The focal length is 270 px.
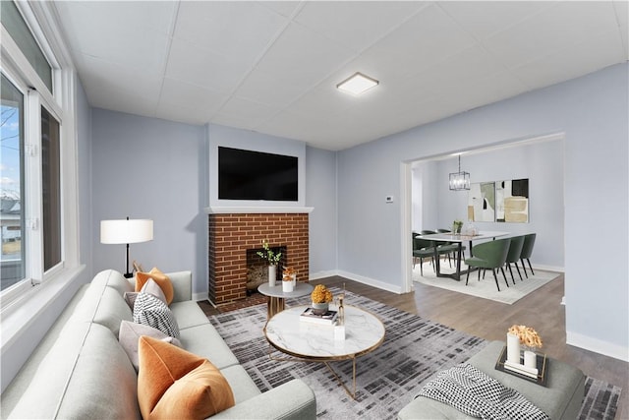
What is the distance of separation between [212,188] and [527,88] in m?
3.86

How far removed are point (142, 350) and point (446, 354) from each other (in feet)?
7.94

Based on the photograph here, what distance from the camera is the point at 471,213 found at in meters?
7.08

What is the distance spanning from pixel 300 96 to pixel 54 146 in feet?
7.08

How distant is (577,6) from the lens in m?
1.68

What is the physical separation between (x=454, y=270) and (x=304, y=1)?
563 centimetres

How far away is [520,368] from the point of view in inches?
59.5

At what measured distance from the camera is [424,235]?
6047 millimetres

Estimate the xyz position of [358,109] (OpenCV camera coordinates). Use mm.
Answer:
(538, -1232, 3357)

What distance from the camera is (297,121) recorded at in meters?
3.75

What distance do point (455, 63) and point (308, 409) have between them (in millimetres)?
2662

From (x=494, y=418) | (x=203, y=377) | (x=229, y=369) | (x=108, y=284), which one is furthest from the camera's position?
(x=108, y=284)

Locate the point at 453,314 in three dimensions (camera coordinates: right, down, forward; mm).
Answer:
(1710, 1281, 3359)

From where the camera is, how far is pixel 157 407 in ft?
2.97

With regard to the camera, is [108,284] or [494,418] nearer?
[494,418]

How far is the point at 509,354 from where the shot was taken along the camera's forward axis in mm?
1572

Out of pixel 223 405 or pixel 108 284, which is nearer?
pixel 223 405

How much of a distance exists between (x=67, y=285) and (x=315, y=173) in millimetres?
4060

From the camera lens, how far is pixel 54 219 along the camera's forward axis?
202cm

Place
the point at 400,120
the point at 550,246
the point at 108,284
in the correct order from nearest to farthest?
the point at 108,284 < the point at 400,120 < the point at 550,246

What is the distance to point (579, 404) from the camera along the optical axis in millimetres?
1449

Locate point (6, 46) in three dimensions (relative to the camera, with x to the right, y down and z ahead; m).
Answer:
(-1.39, -0.74, 1.23)

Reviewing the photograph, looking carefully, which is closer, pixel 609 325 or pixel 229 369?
pixel 229 369
